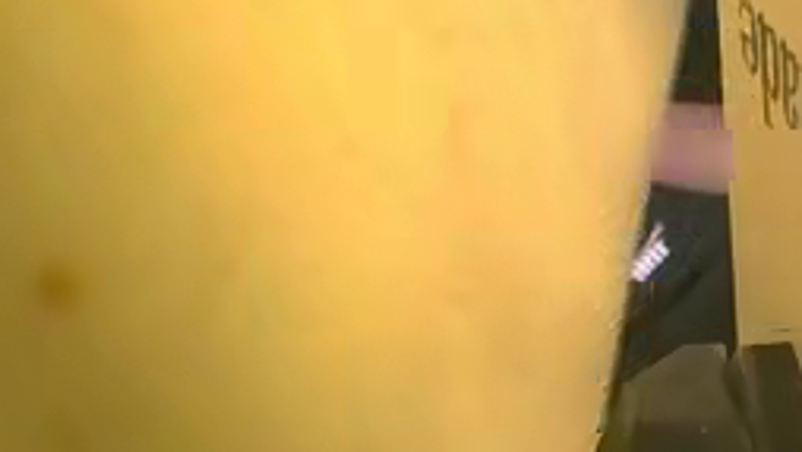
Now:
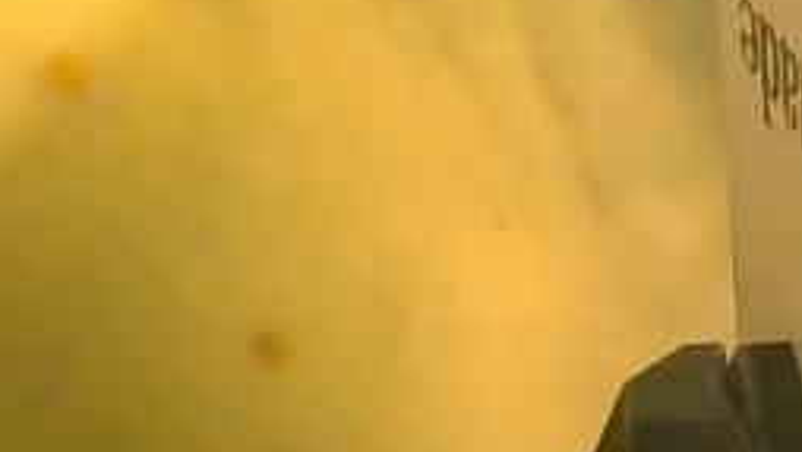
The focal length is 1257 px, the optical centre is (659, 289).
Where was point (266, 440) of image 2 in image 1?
[56, 405]
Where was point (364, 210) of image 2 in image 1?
[200, 125]
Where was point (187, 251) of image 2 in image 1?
out of view
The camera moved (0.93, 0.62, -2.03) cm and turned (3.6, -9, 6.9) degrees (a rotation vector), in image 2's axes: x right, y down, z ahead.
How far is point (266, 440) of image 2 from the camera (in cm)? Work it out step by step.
Match in image 1: (56, 405)
Lens distortion: small
Without the rotation = (56, 405) rotated by (-3.6, 9, -6.9) degrees = (301, 533)
Disparity in y = 533 - 440 = 93 px
Pixels from centre = 533 - 289 = 244 px
Depth = (focal length * move down - pixels from centre * move ahead) / disparity = (1257 * 0.62 - 244 * (-2.03)) / 93 = (779.34 - (-495.32)) / 93 = 1274.66 / 93 = 13.7 cm
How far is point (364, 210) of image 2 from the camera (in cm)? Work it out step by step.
Match in image 1: (200, 125)
Lens distortion: small
Without the rotation = (200, 125) rotated by (-3.6, 9, -6.9) degrees = (404, 252)
Disparity in y = 252 - 210 = 42 px
Pixels from centre = 252 - 289 = -37 px
Depth = (focal length * move down - pixels from centre * move ahead) / disparity = (1257 * 0.62 - (-37) * (-2.03)) / 42 = (779.34 - 75.11) / 42 = 704.23 / 42 = 16.8 cm
